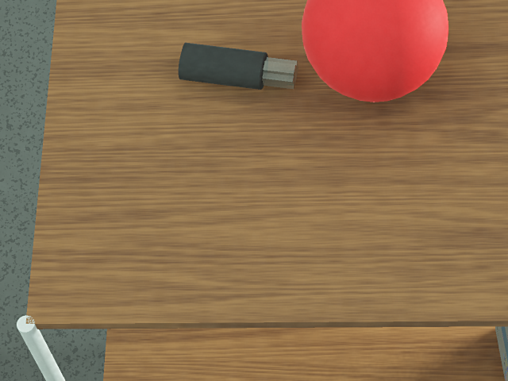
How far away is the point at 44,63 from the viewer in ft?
5.114

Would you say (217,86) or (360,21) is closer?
(360,21)

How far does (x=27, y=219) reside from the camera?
4.897 feet

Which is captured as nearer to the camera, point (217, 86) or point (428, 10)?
point (428, 10)

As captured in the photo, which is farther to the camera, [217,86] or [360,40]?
[217,86]

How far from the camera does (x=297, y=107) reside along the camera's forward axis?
85.5 centimetres

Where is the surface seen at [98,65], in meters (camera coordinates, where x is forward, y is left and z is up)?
(0.876, 0.075, 0.060)

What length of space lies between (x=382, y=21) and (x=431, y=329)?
10.09 inches

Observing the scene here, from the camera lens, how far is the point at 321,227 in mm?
826

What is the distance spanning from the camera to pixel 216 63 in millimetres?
854

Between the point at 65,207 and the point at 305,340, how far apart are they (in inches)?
8.41

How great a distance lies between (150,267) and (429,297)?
4.96 inches

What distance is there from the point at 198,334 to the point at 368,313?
0.741 feet

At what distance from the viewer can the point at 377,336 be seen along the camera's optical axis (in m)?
1.003

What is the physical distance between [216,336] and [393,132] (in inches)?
8.54

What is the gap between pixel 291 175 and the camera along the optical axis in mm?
839

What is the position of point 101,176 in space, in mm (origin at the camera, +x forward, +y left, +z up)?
(848, 71, 6)

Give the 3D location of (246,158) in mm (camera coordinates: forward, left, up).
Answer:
(845, 3, 15)

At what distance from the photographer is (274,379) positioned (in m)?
0.997

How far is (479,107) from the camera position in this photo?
0.846 meters

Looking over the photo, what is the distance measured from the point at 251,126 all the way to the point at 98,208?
8.1cm
